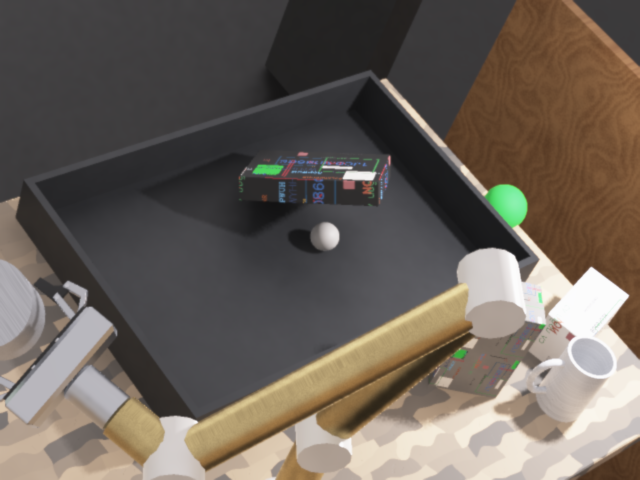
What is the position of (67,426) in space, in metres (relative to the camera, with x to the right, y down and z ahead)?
(-0.299, 0.221, 1.707)

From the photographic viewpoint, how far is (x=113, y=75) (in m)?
3.484

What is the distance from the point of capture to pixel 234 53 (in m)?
3.669

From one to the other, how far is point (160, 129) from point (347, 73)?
0.463m

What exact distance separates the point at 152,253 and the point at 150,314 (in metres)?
0.103

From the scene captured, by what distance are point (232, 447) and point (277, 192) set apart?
0.623 meters

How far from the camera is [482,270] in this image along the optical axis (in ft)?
4.540

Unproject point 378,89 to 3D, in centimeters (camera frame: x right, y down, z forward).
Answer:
(8.8, -22.6, 216.6)

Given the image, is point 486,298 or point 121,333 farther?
point 121,333

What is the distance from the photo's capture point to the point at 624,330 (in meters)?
2.442

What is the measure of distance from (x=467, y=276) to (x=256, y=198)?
0.600 meters

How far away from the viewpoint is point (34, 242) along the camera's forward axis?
6.123 ft

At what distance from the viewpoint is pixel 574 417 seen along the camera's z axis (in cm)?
194.1

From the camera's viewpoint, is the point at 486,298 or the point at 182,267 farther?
the point at 182,267

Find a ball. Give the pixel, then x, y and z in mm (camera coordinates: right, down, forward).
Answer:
(324,236), at (6, -5, 1982)

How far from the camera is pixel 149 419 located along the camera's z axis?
1372 millimetres

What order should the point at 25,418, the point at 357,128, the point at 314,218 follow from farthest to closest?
1. the point at 357,128
2. the point at 314,218
3. the point at 25,418

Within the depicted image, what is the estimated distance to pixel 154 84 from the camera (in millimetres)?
3507
